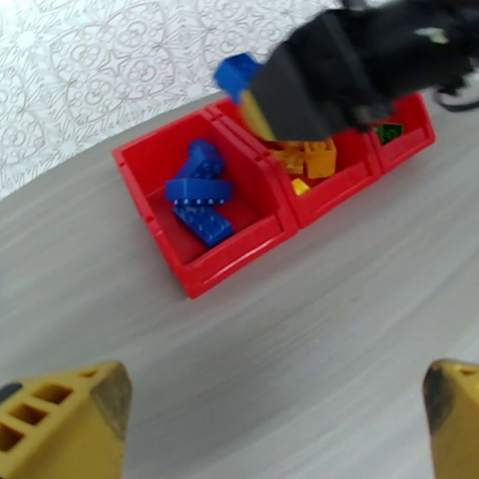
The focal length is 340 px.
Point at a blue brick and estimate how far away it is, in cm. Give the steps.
Location: (204, 221)
Endpoints: (192, 232), (213, 210)
Apparent size = sqrt((213 - 192)**2 + (232 - 210)**2) = 30 px
Physical size ~ 3.1 cm
Distance = focal length * physical size / apparent size = 340 * 3.1 / 30 = 35.1 cm
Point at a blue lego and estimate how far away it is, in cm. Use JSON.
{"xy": [235, 72], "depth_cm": 21.0}
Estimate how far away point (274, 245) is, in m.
0.313
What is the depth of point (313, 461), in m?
0.213
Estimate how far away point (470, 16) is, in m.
0.113
